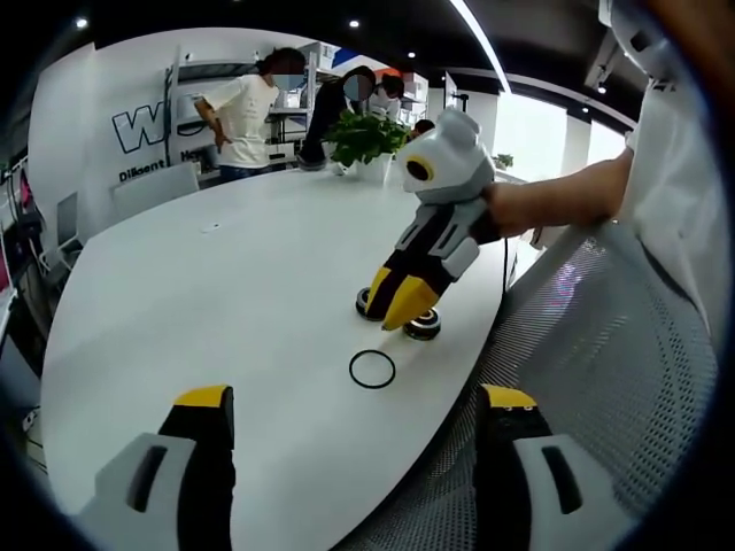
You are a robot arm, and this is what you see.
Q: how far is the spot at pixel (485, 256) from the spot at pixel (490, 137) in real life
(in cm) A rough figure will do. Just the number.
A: 547
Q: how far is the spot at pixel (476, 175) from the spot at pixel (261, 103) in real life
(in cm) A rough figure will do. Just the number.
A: 137
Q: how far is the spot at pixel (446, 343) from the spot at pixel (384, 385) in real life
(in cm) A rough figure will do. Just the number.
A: 9
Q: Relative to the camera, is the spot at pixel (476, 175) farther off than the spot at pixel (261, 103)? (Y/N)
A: N
